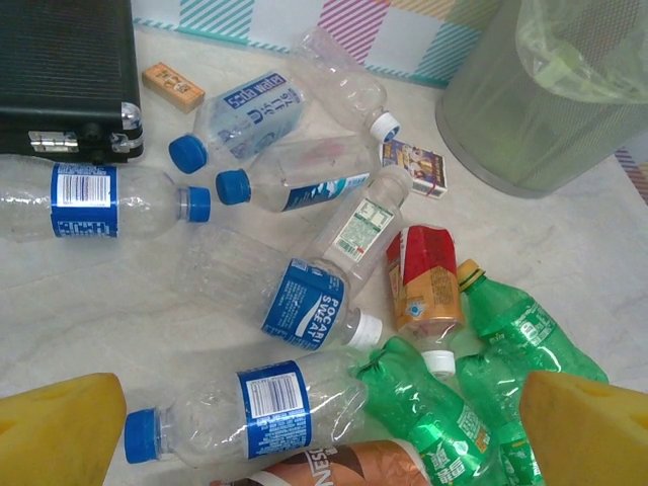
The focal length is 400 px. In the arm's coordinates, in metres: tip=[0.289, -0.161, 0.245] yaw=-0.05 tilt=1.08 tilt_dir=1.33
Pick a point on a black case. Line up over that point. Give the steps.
Black case: at (61, 71)
Going straight down, the gripper lands at: (215, 465)
Error right in the image ≈ -0.164 m
Error up in the image ≈ 0.267 m
Image right, in the arm's axes = (cos(yaw), sin(yaw)) = (cos(-0.05), sin(-0.05)) = (0.999, -0.050)
Image up, in the arm's axes = (-sin(yaw), cos(yaw)) = (0.050, 0.999)
Move = error right * image right + error up * image up = -0.164 * (0.999, -0.050) + 0.267 * (0.050, 0.999) = (-0.150, 0.275) m
Target = tip + move = (0.289, -0.161) + (-0.150, 0.275) = (0.139, 0.114) m
Length of the move = sqrt((-0.150)^2 + 0.275^2) = 0.313 m
Lined up already (within 0.02 m)? 0.313 >= 0.02, so no
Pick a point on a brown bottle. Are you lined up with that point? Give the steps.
Brown bottle: at (334, 469)
Going straight down, the gripper lands at: (215, 465)
Error right in the image ≈ 0.071 m
Error up in the image ≈ -0.001 m
Image right, in the arm's axes = (cos(yaw), sin(yaw)) = (cos(-0.05), sin(-0.05)) = (0.999, -0.050)
Image up, in the arm's axes = (-sin(yaw), cos(yaw)) = (0.050, 0.999)
Move = error right * image right + error up * image up = 0.071 * (0.999, -0.050) + (-0.001) * (0.050, 0.999) = (0.071, -0.005) m
Target = tip + move = (0.289, -0.161) + (0.071, -0.005) = (0.360, -0.166) m
Length of the move = sqrt(0.071^2 + (-0.005)^2) = 0.071 m
Lined up (within 0.02 m)? 0.071 >= 0.02, so no
